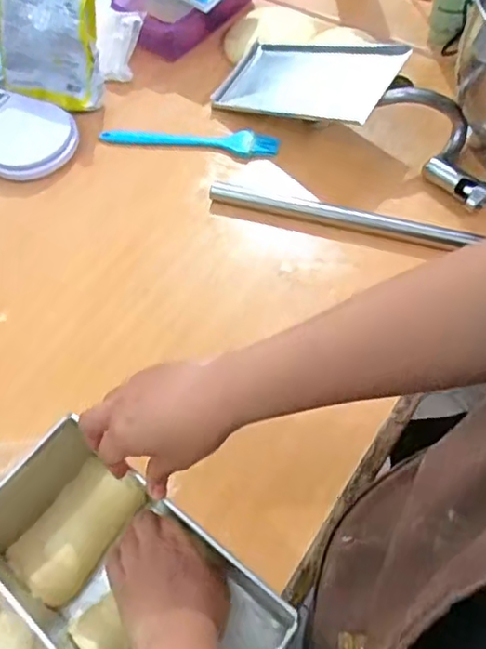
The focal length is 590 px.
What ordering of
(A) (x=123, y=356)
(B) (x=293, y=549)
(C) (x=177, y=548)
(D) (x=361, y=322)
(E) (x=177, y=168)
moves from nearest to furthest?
(D) (x=361, y=322) < (C) (x=177, y=548) < (B) (x=293, y=549) < (A) (x=123, y=356) < (E) (x=177, y=168)

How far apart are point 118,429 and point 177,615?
0.14 meters

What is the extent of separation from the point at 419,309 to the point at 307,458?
31.8cm

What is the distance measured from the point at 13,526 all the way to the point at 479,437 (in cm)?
44.4

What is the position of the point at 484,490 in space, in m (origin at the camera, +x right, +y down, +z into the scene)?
(0.092, 0.062, 0.239)

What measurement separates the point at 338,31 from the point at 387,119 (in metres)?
0.20

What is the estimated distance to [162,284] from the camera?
702 millimetres

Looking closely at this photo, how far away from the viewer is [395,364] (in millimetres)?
382

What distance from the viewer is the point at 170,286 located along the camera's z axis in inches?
27.60

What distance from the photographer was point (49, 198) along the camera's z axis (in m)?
0.76

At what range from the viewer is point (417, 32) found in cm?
92.0

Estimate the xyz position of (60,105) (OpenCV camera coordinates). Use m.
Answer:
(-0.262, -0.315, 0.813)

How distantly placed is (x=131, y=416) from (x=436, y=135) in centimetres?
55.8

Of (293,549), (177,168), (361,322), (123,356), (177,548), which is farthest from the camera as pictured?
(177,168)

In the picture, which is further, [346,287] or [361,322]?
[346,287]

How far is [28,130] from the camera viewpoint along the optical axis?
0.78m

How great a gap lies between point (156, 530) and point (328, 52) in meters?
0.62

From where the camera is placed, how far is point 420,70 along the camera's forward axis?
0.84m

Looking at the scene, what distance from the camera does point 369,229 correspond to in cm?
71.1

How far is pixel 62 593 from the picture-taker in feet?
1.73

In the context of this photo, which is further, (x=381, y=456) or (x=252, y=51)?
(x=252, y=51)

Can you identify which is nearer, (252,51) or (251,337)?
(251,337)

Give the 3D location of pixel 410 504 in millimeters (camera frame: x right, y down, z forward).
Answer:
(75, 81, 283)
